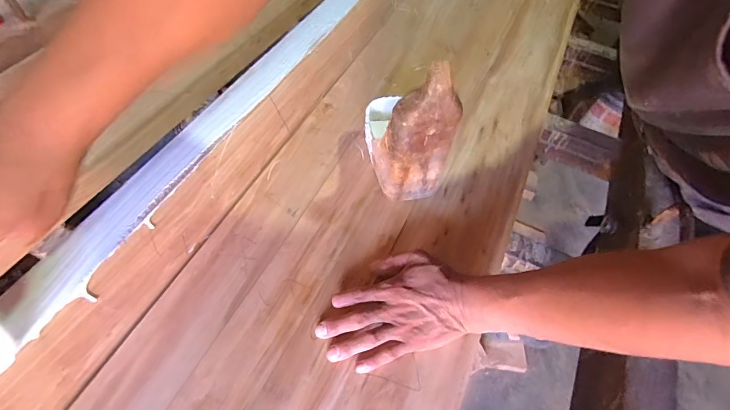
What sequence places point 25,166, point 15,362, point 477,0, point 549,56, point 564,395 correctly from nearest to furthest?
point 25,166 → point 15,362 → point 549,56 → point 477,0 → point 564,395

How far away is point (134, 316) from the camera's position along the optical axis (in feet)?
1.437

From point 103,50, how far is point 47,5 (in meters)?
0.668

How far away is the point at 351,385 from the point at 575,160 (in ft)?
2.096

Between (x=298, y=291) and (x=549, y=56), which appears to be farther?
(x=549, y=56)

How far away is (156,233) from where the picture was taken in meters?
0.419

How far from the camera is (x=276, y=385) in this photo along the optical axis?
41.5 centimetres

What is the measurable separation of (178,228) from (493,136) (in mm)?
503

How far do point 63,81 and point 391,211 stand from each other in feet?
1.309

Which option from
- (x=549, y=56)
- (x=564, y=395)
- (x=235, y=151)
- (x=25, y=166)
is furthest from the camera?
(x=564, y=395)

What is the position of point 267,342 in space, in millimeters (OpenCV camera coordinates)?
(-112, 159, 439)

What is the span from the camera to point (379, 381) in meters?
0.425

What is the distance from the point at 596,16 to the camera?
3.655 feet

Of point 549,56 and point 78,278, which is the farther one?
point 549,56

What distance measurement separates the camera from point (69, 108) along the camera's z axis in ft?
0.794

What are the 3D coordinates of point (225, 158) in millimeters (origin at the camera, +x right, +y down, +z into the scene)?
(-177, -59, 483)

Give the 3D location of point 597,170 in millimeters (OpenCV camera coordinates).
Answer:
(471, -70, 771)

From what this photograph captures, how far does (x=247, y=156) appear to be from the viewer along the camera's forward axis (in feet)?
1.720

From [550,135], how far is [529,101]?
9.8 cm

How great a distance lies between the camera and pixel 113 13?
23.1 cm

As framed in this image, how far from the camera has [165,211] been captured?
1.368 feet

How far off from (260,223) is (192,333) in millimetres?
160

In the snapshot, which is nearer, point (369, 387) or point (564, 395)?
point (369, 387)
